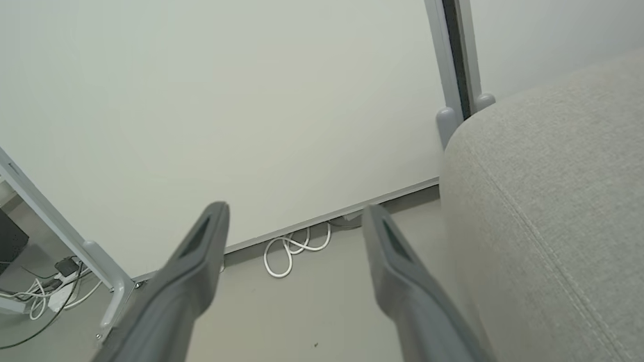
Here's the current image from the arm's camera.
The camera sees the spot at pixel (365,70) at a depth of 68.5 centimetres.
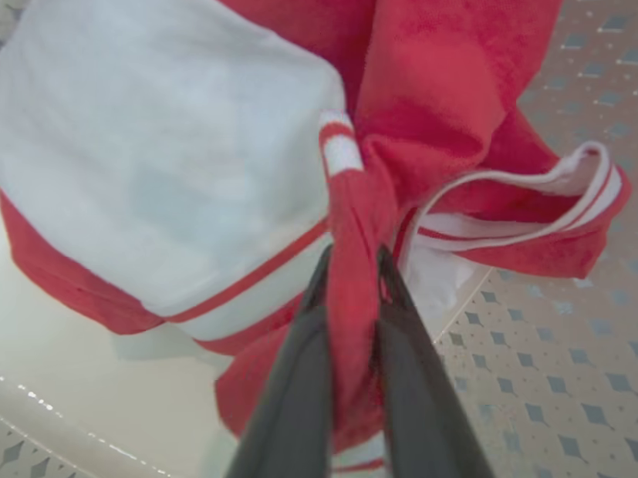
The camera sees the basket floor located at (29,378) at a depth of 17.9 centimetres.
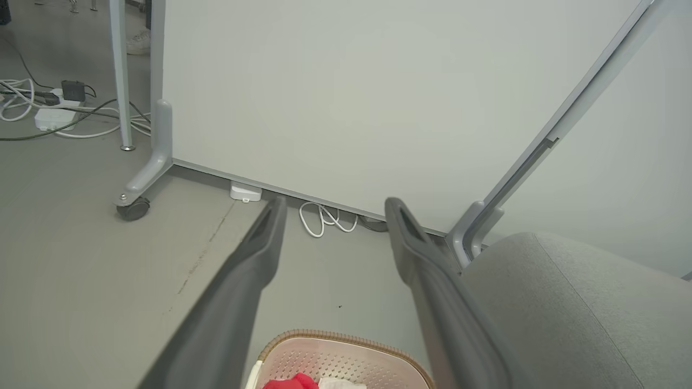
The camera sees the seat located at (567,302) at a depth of 43.9 centimetres.
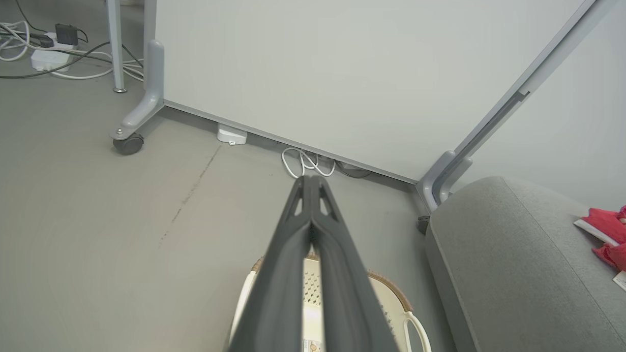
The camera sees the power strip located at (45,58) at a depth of 76.5 centimetres.
